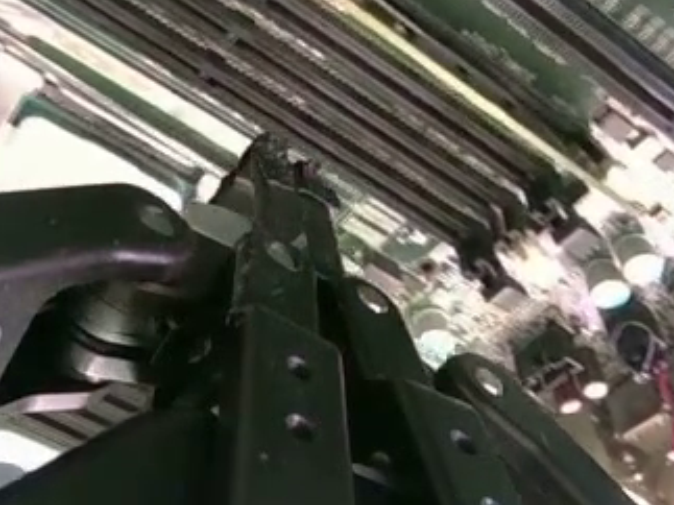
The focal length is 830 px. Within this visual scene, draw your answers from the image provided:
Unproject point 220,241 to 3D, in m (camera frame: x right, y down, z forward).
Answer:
(-0.018, -0.002, 0.123)

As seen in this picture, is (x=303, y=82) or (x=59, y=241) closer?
(x=59, y=241)

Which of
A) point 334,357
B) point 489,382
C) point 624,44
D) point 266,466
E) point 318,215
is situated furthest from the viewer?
point 624,44

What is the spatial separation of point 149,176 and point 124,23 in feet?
0.11

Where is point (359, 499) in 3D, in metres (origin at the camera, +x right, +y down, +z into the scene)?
(0.002, 0.026, 0.089)

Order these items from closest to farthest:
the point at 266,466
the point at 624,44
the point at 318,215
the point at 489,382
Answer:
the point at 266,466 < the point at 489,382 < the point at 318,215 < the point at 624,44

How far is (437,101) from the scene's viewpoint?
168 mm

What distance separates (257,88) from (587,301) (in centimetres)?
9.9

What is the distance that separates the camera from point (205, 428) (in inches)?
3.34

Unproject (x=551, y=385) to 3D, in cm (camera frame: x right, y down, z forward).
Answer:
(5.3, 3.3, 21.7)

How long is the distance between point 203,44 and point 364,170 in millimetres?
43

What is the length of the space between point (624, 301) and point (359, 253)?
0.06 m

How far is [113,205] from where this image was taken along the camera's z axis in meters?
0.10

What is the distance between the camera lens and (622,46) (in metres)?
0.16

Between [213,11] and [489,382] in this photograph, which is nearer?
[489,382]

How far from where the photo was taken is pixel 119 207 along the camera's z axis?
10.5 cm

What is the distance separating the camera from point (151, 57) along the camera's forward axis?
162 millimetres

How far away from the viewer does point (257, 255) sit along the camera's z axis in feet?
0.38

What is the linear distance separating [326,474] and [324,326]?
4.2 centimetres

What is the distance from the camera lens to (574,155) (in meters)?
0.18

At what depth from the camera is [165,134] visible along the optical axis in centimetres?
17.3

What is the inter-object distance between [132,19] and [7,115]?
0.111 ft
